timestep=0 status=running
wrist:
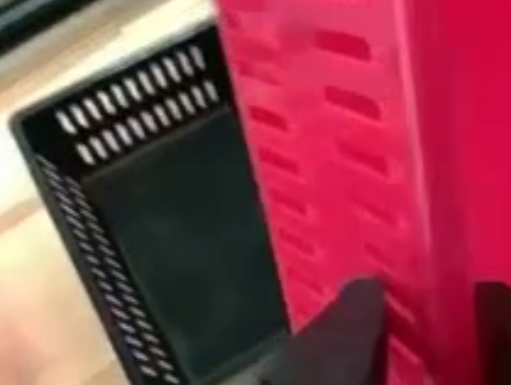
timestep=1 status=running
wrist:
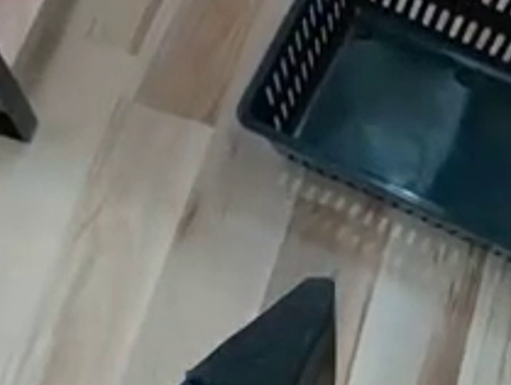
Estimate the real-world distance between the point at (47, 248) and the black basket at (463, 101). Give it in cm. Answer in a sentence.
The point at (47, 248) and the black basket at (463, 101) are 19.8 cm apart.
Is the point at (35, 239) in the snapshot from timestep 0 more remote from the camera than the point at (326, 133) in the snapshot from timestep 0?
yes
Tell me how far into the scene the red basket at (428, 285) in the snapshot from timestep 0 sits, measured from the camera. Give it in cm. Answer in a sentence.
Judging by eye, the red basket at (428, 285) in the snapshot from timestep 0 is 8.8 cm from the camera.
